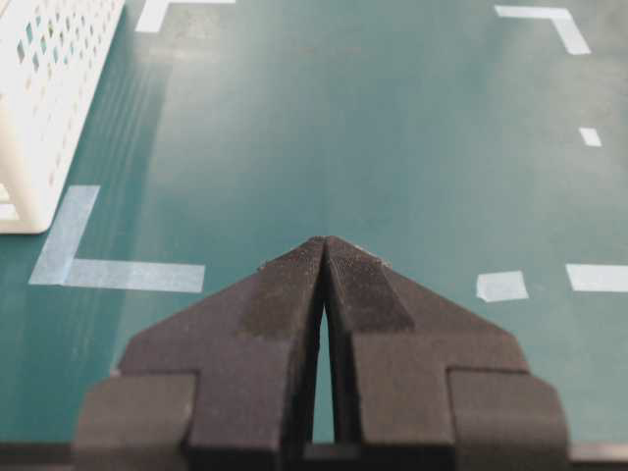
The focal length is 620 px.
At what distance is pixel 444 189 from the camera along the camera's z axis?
37.7 centimetres

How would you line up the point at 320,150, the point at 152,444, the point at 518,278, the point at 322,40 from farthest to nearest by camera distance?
the point at 322,40 > the point at 320,150 > the point at 518,278 > the point at 152,444

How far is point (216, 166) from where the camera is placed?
1.250 ft

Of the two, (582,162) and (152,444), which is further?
(582,162)

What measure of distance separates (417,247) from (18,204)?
211mm

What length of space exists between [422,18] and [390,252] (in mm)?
259

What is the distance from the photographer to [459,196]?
14.70 inches

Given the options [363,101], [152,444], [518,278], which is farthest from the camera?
[363,101]

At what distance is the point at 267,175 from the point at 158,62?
0.14 meters

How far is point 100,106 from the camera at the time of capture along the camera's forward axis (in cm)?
41.5

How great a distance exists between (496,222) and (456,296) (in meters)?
0.06

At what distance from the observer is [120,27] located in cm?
48.0

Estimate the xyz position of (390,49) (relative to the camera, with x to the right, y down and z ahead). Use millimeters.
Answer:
(67, -139, 478)

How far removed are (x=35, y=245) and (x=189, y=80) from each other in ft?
0.55

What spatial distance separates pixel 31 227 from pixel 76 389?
3.85 inches

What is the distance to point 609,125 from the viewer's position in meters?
0.43

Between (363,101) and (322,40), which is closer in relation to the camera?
(363,101)

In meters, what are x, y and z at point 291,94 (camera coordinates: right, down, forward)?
(-0.007, -0.095, 0.434)

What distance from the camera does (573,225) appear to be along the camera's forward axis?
36.2 cm

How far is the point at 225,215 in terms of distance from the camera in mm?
354

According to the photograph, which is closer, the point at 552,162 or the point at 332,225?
the point at 332,225

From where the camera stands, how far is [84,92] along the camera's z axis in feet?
1.30

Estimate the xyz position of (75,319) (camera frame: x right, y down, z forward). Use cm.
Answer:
(-11.1, 4.3, 30.3)
